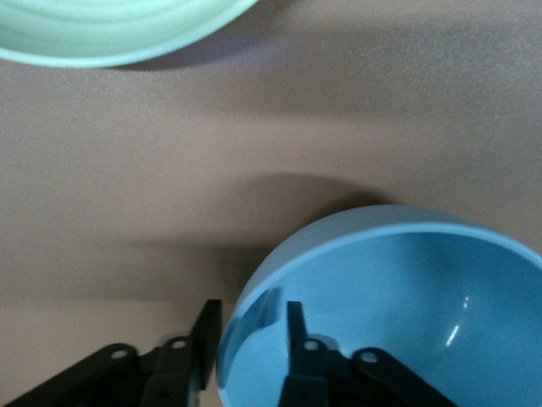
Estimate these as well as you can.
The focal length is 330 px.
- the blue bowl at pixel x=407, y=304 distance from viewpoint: 165mm.
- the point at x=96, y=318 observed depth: 184mm.
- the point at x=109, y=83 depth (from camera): 132mm.
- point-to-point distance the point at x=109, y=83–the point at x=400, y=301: 167mm.
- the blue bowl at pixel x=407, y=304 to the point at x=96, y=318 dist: 169mm.
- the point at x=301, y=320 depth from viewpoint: 140mm.
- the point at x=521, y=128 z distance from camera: 141mm.
